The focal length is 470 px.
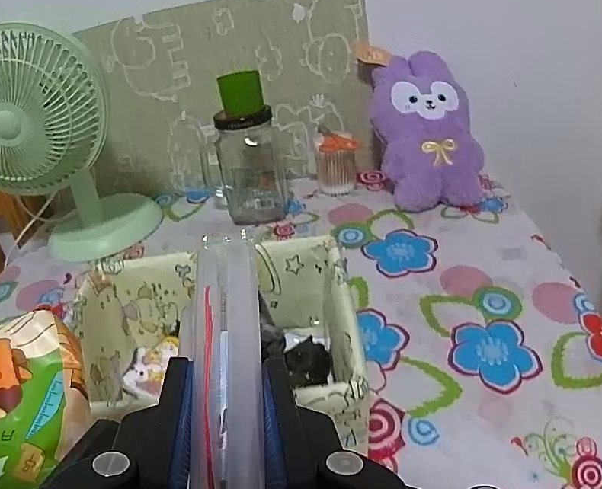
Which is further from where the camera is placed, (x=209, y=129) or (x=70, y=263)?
(x=209, y=129)

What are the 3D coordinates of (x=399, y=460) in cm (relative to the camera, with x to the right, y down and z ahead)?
(7.0, 14.2, 28.5)

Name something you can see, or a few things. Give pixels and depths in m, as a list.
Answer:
- flowered cloth [495, 343]: 0.367 m
- box [343, 335]: 0.268 m

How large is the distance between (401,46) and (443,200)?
0.754 feet

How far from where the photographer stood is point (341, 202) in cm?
61.8

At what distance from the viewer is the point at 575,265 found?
0.806m

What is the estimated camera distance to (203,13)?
587mm

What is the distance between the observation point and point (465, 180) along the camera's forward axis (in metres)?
0.558

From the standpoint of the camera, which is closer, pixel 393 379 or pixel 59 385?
pixel 59 385

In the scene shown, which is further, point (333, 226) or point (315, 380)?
point (333, 226)

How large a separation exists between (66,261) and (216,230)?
0.676 ft

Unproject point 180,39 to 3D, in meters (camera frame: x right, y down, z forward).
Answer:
(-0.161, -0.292, 0.604)

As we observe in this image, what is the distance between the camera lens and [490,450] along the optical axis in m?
0.280

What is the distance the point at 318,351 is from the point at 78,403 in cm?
23.3

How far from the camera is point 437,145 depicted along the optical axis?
0.552 m

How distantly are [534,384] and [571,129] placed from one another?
0.535m

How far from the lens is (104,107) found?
1.521 feet

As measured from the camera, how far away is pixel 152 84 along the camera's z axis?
2.082ft
